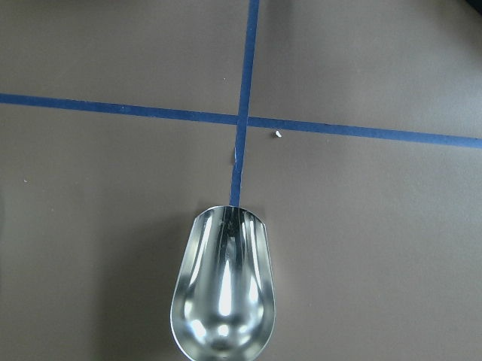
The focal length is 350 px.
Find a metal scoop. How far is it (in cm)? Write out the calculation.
Position in the image: (223, 312)
Edge pixels: (177, 283), (272, 283)
Size in pixels = 272 - 177 = 95 px
Physical size ≈ 9.2 cm
Depth = focal length × physical size / size in pixels = 350 × 9.2 / 95 = 33.9 cm
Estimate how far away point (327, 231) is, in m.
0.362
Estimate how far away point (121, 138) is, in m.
0.357
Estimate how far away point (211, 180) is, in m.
0.359
